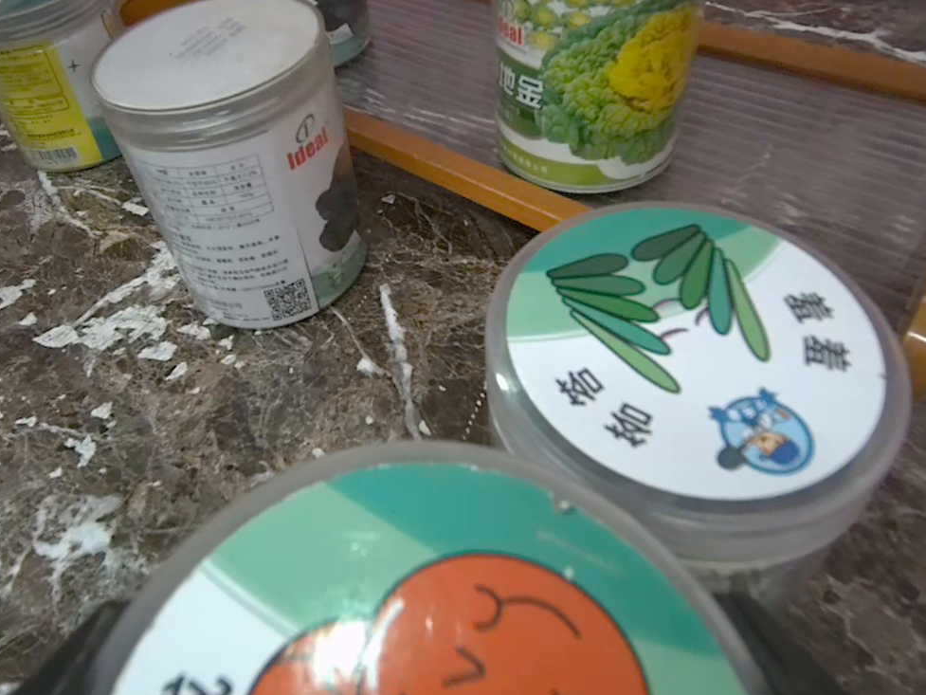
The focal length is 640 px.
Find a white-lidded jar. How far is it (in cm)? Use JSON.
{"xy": [219, 97], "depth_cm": 20.4}
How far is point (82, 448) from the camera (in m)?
0.240
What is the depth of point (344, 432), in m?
0.231
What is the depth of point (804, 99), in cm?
31.9
